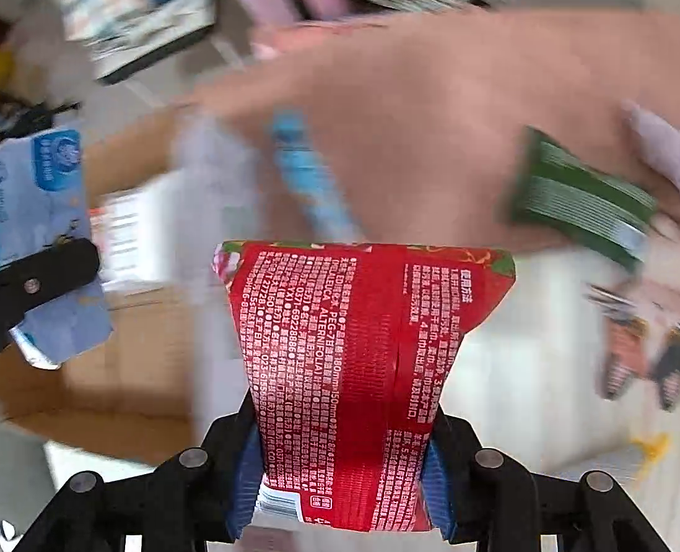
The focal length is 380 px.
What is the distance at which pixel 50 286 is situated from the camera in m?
0.11

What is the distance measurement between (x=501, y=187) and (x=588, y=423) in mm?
205

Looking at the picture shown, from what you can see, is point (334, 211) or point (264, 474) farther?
point (334, 211)

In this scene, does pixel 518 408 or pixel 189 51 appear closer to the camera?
pixel 518 408

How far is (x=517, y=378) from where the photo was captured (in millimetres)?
266

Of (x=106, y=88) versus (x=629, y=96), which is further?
(x=106, y=88)

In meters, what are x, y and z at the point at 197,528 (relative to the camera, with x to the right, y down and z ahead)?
(-0.028, 0.050, 0.059)

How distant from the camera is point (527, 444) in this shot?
25.9cm

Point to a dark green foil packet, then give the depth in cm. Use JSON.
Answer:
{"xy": [578, 198], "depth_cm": 23.4}

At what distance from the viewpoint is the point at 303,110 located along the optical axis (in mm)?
330

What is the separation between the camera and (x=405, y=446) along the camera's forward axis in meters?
0.09

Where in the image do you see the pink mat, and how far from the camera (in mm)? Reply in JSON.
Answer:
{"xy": [467, 84], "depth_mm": 291}

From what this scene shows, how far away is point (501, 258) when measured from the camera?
97 mm

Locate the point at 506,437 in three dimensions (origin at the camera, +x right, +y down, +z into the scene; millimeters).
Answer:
(133, 128, 264)

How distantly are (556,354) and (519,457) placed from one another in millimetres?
88

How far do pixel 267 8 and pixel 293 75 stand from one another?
589mm

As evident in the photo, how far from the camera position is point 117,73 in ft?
2.79

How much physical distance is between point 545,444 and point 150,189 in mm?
394

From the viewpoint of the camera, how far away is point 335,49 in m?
0.33
